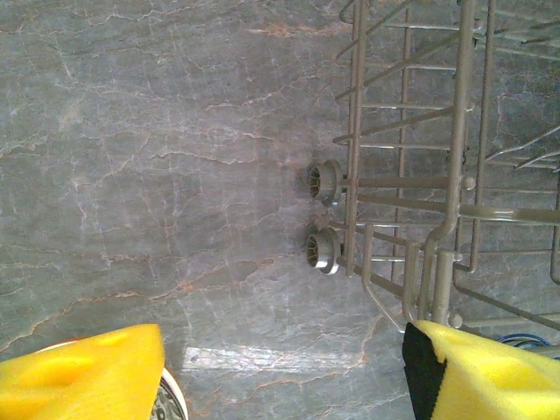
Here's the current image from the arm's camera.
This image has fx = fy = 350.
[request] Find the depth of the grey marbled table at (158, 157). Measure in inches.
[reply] Approximately 10.0 inches.
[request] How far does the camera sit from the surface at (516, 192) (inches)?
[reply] Approximately 13.6 inches.
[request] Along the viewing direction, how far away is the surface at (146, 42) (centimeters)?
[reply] Approximately 24.6 centimeters.
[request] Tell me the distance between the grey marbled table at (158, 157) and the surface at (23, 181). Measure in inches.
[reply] Approximately 3.5 inches.
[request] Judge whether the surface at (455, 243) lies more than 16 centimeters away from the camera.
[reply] Yes.
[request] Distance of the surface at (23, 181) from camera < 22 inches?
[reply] Yes.
